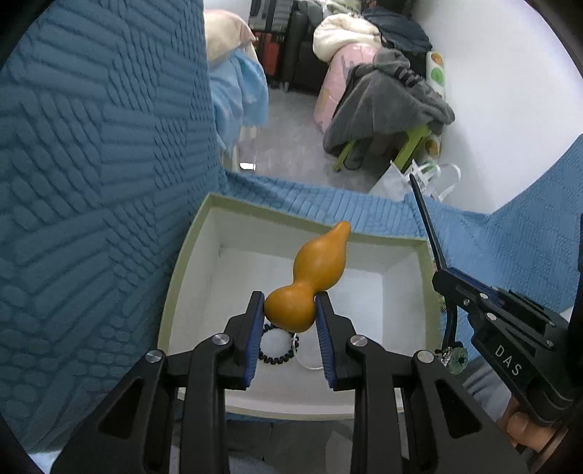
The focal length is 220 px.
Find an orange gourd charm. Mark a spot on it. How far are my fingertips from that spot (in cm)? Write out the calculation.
Where the fingertips would meet: at (288, 299), depth ≈ 13.1 cm
Orange gourd charm: at (320, 262), depth ≈ 12.0 cm
Forward = object depth - fingertip depth = 12.0 - 13.1 = -1.1 cm
Right of the fingertips ≈ 1.8 cm
Down from the fingertips ≈ -2.3 cm
Distance = √(forward² + right² + down²) = √((-1.1)² + 1.8² + (-2.3)²) = 3.1 cm
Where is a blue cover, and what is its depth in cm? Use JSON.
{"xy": [110, 165], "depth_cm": 9.3}
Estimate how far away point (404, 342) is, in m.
0.211
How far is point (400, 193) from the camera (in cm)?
65.4
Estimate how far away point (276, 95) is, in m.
1.278
